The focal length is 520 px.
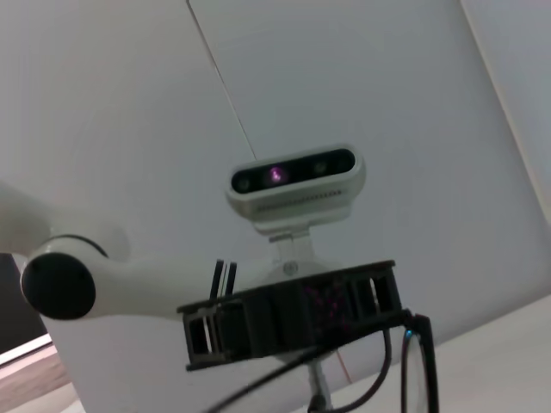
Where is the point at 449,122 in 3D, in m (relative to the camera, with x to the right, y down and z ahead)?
(0.247, -0.125, 0.769)

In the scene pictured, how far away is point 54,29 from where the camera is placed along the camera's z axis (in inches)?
27.97

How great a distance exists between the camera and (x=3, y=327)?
14.113ft

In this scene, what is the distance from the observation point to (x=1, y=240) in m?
0.43

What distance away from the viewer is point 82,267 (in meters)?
0.40

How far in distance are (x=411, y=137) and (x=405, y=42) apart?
135mm

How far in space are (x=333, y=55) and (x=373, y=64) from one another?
0.193 ft

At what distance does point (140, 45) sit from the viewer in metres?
0.72

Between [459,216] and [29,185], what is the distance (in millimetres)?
613

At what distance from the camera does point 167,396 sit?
757mm

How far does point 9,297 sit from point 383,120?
428.4 centimetres

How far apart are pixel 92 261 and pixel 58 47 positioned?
16.95 inches

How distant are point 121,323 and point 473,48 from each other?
0.65 meters

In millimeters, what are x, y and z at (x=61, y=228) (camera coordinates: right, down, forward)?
(-182, 17, 435)

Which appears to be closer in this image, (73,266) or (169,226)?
(73,266)

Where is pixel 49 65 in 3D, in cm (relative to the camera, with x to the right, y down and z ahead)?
(-31.4, -19.3, 71.4)

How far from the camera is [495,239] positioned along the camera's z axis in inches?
30.99

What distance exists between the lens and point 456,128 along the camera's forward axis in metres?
0.77

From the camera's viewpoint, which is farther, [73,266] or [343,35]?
[343,35]

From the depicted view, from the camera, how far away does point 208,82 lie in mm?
732

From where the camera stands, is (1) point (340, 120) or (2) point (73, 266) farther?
(1) point (340, 120)
